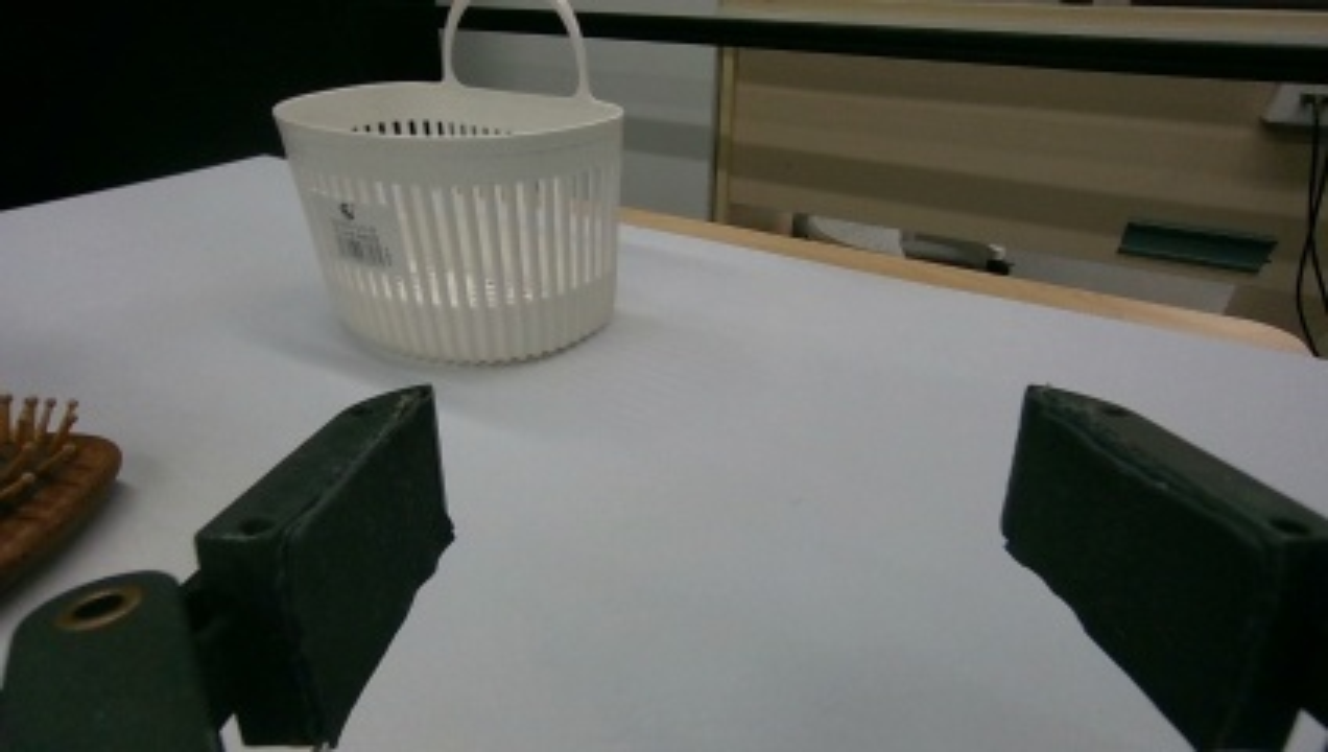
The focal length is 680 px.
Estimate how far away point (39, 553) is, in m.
0.19
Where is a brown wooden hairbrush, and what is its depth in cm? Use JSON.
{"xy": [57, 462], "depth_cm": 20.9}
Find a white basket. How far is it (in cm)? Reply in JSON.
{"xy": [458, 177], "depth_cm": 25.6}
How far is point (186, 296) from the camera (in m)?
0.36
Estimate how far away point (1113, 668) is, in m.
0.17
